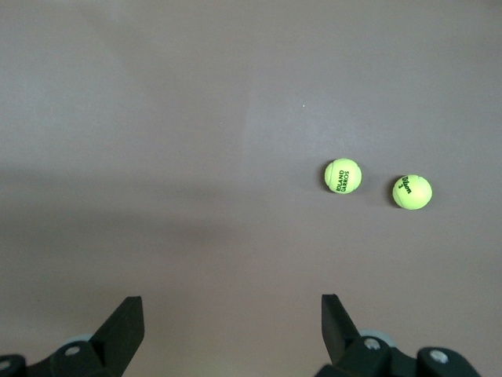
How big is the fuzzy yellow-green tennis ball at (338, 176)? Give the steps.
Physical span ≈ 6.6 cm
Opposite edges: (325, 176), (361, 176)
Span in pixels = 361 - 325 = 36 px
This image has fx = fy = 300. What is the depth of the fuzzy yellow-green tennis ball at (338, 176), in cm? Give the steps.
Distance from the camera = focal length × physical span / span in pixels = 300 × 6.6 / 36 = 55.0 cm
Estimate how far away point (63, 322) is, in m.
0.672
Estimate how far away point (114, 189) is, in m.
0.637
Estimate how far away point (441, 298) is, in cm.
64.1
